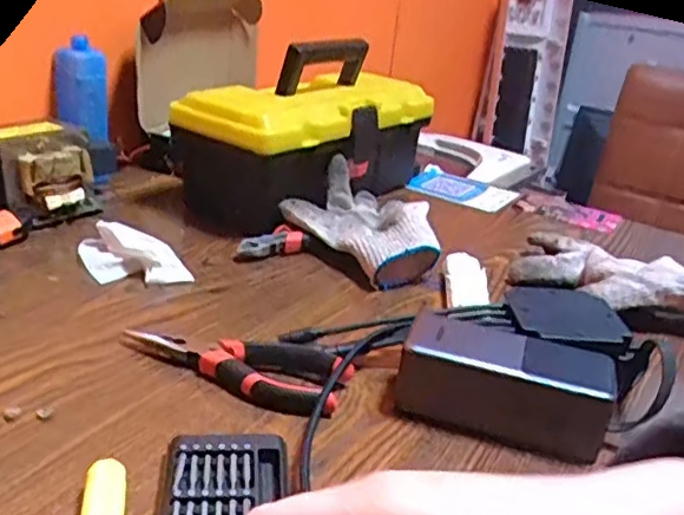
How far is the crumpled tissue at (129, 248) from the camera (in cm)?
61.4
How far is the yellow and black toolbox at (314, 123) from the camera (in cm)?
77.7
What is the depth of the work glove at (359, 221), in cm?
66.2
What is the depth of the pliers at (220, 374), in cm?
48.7
